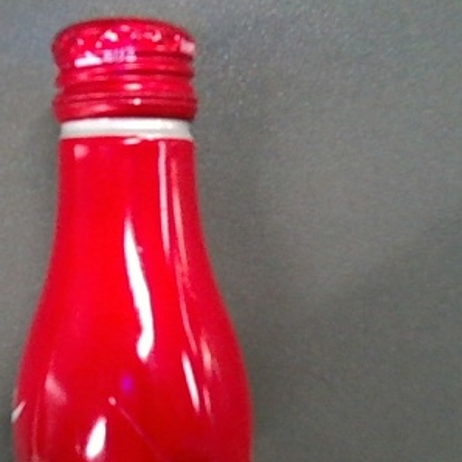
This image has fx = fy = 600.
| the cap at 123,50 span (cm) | 3 |
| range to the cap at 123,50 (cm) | 11 |
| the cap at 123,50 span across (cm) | 2 |
